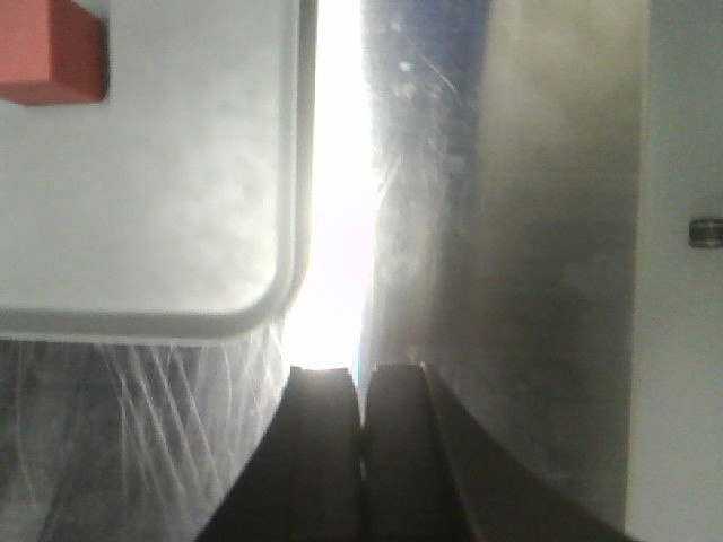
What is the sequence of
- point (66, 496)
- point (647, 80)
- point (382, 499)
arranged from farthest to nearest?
point (66, 496)
point (647, 80)
point (382, 499)

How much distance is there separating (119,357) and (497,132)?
0.188 metres

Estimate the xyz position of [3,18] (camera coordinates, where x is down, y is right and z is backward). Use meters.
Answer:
(-0.084, -0.129, -0.202)

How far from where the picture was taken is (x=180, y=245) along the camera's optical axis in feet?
0.779

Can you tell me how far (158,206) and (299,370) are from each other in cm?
15.5

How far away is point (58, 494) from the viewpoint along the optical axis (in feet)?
0.831

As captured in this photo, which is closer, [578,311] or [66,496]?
[578,311]

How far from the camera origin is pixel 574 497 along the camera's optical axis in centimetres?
23.8

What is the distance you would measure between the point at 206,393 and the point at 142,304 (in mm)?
47

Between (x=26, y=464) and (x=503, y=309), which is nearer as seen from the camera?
(x=503, y=309)

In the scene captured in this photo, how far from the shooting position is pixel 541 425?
0.231m

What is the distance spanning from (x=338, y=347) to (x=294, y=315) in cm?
2.3

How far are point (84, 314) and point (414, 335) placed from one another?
5.55 inches

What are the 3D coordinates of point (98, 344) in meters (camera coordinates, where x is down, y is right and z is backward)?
(0.040, -0.116, -0.248)

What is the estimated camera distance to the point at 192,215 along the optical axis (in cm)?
23.7

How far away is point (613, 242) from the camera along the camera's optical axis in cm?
22.6

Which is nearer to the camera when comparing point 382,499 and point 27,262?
point 382,499

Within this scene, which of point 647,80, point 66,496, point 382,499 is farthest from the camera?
point 66,496

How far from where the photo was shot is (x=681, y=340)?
947 mm

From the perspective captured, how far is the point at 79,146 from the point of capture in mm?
239

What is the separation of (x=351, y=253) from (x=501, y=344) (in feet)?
0.237

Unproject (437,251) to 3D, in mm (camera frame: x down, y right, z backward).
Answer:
(-1, 31, -234)

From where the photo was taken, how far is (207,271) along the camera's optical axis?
0.777 feet
